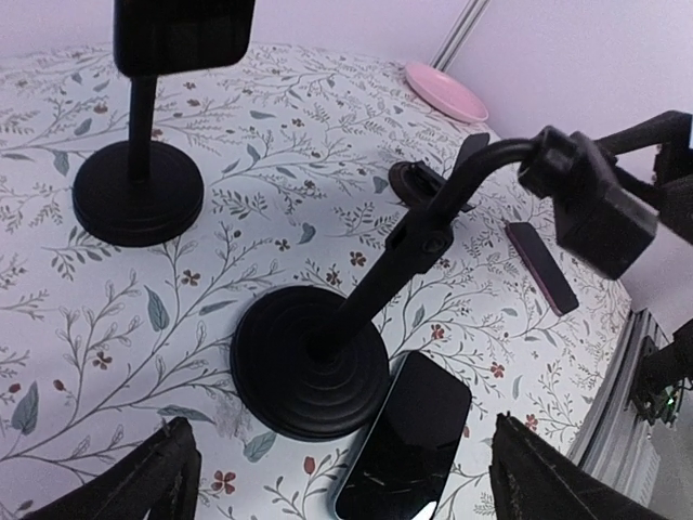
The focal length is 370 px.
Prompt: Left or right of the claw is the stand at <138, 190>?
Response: Left.

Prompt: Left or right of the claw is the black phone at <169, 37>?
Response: Left.

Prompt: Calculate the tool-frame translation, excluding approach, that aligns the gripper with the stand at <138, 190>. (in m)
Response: Left 0.159 m; up 0.024 m.

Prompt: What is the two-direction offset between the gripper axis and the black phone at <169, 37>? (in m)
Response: Left 0.078 m; up 0.118 m.

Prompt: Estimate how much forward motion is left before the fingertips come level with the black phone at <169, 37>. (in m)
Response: ~0.099 m.

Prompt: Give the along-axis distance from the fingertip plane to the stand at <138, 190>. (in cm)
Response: ~18.7 cm.

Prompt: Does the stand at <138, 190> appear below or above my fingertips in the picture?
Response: Above.

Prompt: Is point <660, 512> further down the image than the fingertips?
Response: Yes.

